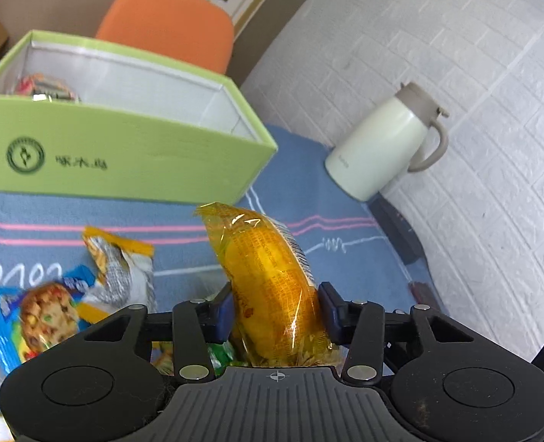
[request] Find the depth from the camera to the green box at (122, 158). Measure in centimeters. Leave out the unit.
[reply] 20.7
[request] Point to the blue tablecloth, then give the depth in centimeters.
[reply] (313, 197), 46.3 centimetres
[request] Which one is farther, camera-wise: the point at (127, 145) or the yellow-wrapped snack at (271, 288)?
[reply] point at (127, 145)
